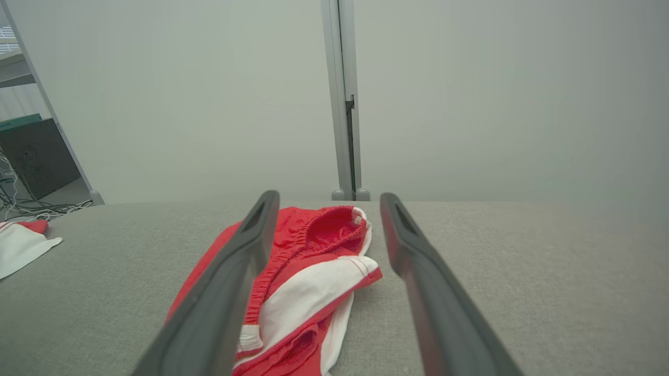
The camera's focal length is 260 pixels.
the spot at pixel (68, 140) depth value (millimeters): 860
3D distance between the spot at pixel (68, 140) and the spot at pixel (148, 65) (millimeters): 491
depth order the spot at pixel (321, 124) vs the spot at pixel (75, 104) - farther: spot at pixel (75, 104)
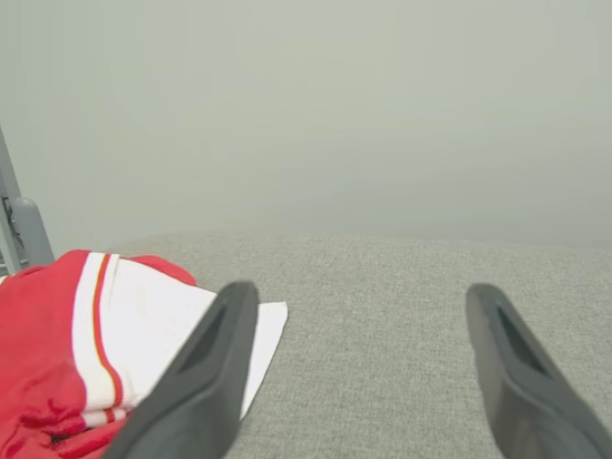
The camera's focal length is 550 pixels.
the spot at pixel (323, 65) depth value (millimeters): 700
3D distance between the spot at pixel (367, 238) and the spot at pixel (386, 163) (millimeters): 315
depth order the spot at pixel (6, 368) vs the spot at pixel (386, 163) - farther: spot at pixel (386, 163)
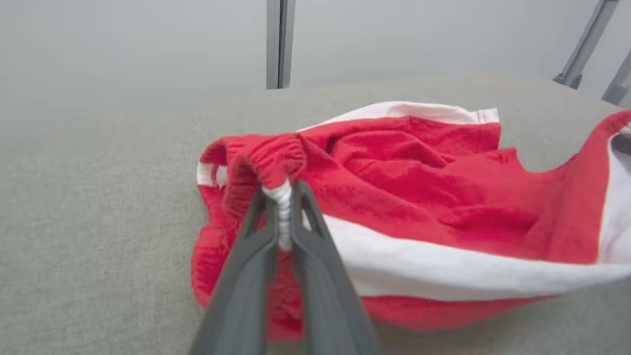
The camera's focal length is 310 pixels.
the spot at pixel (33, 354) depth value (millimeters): 148
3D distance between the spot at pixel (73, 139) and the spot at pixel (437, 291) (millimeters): 348
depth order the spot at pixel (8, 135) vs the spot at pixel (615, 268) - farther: spot at pixel (8, 135)
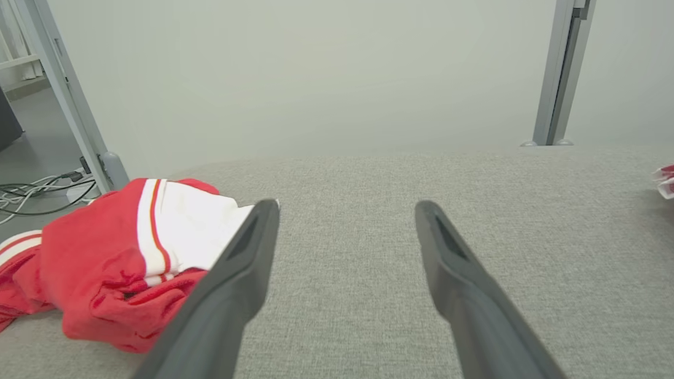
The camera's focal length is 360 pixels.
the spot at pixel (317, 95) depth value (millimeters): 725
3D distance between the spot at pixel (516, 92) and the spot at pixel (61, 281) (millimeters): 711
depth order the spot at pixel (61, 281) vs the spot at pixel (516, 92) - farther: spot at pixel (516, 92)
